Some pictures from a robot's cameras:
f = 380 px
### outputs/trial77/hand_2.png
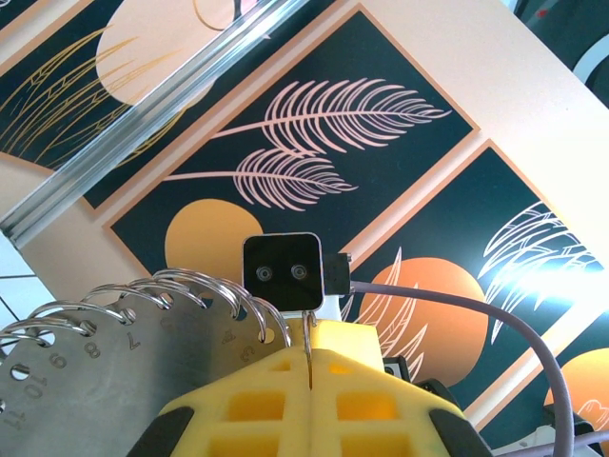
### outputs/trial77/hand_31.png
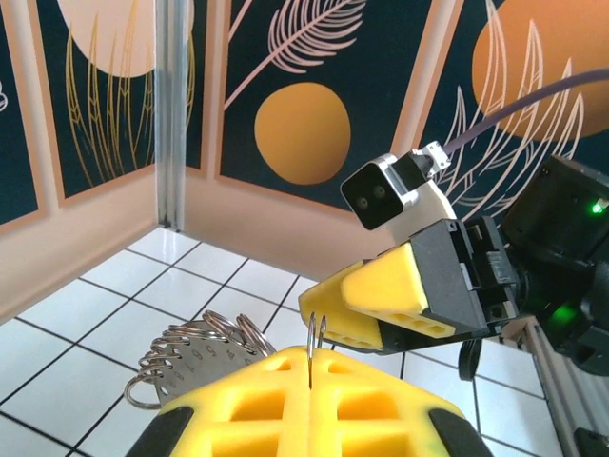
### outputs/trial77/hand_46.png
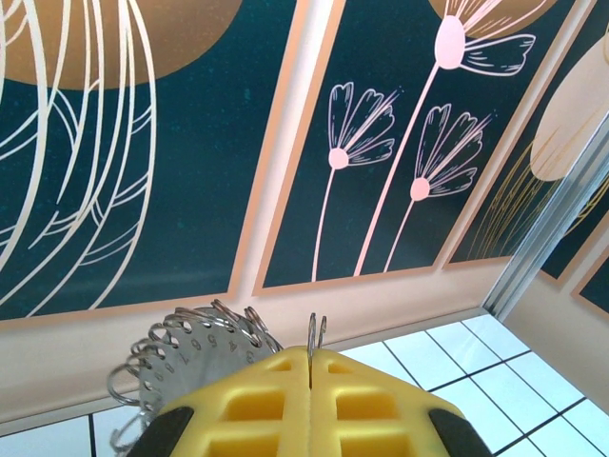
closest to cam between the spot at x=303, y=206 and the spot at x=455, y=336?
The spot at x=303, y=206.
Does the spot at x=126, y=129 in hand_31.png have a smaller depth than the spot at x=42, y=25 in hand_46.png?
No.
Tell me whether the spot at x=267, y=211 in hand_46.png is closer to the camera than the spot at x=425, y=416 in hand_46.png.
No.
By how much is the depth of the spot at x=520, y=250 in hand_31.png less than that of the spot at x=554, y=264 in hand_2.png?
16.3 inches.
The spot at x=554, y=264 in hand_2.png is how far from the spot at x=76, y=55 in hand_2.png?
About 32.3 inches.
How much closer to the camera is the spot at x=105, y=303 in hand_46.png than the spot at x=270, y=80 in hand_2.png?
13.7 inches.
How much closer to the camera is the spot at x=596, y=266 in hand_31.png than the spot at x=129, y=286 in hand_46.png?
4.2 inches.
